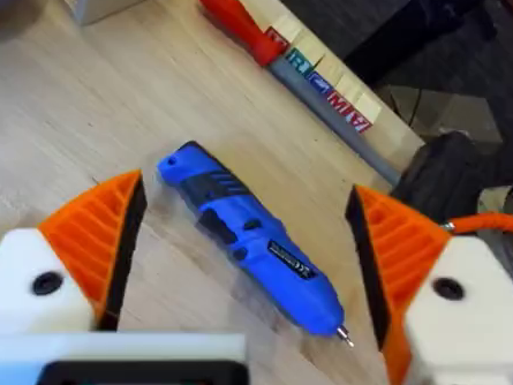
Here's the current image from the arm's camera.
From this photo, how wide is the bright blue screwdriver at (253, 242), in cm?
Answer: Around 5.1 centimeters across.
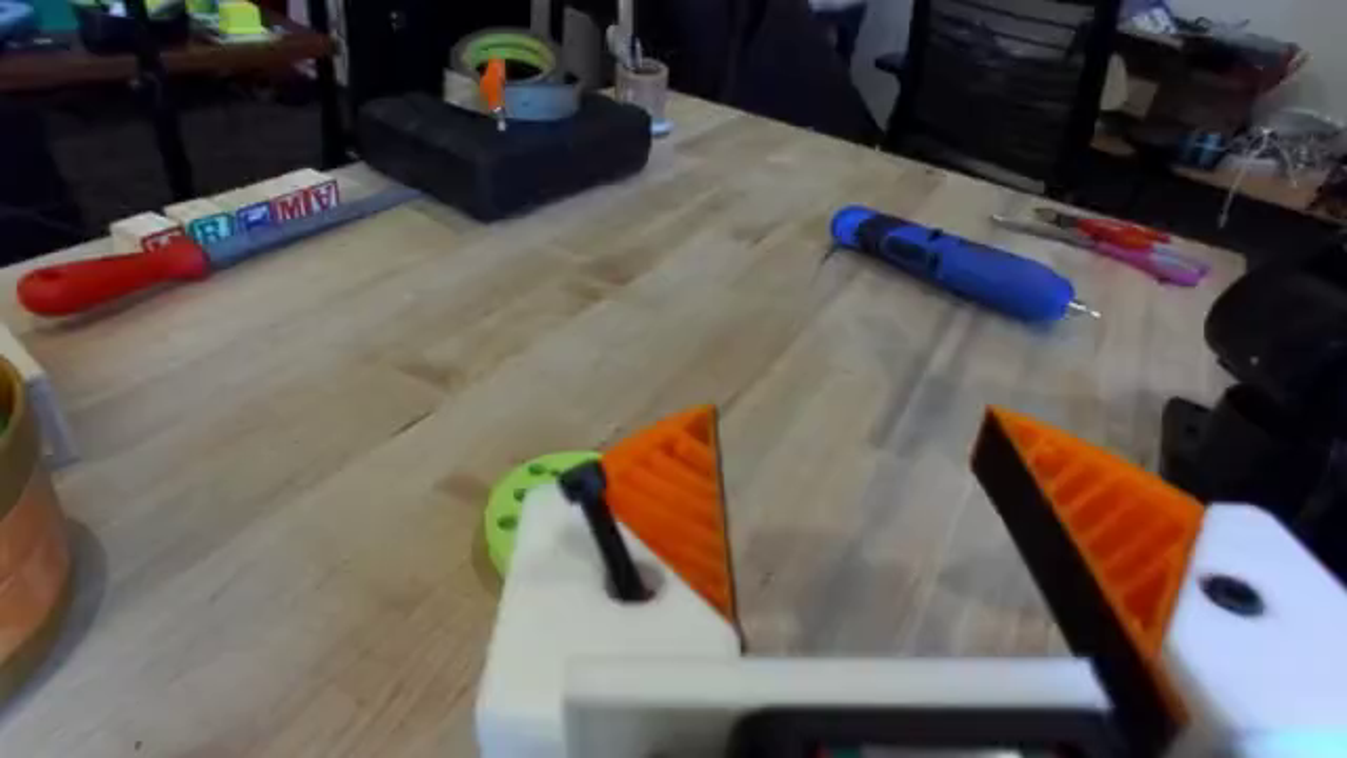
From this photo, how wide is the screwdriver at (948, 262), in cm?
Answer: Around 4.6 centimeters across.
